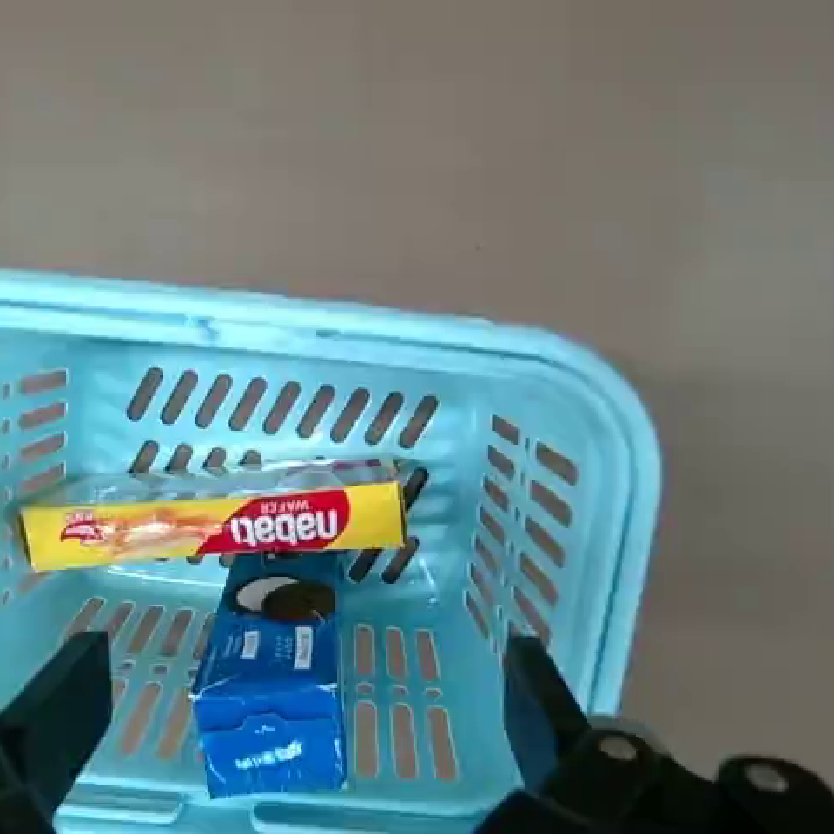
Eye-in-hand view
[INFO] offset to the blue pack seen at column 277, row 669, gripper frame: 2 cm left / 7 cm down / 12 cm forward.
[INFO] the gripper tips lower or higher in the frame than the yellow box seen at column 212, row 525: Lower.
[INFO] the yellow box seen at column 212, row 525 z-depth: 34 cm.
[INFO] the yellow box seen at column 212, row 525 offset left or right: 6 cm left.
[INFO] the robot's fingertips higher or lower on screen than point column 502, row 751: Higher.
